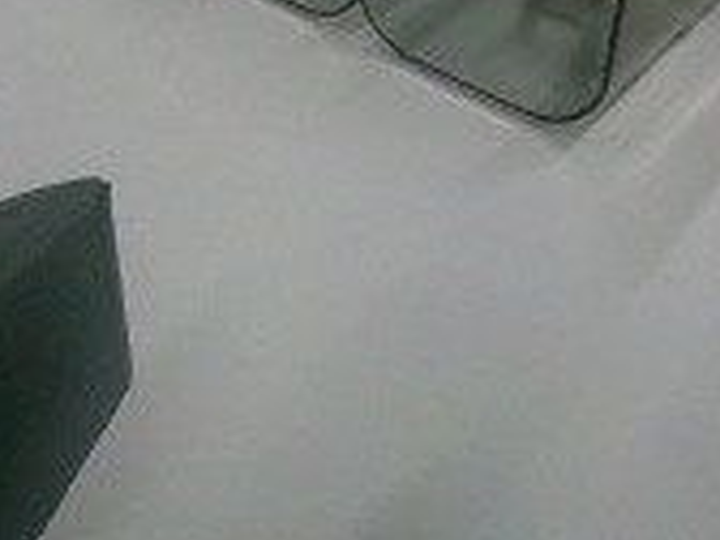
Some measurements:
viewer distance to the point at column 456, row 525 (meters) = 0.128
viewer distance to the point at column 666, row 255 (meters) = 0.160
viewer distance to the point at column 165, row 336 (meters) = 0.154
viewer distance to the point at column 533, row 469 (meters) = 0.133
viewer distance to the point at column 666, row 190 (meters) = 0.171
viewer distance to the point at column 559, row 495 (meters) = 0.130
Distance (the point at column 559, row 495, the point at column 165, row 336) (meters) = 0.067
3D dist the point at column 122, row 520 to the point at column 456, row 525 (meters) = 0.046
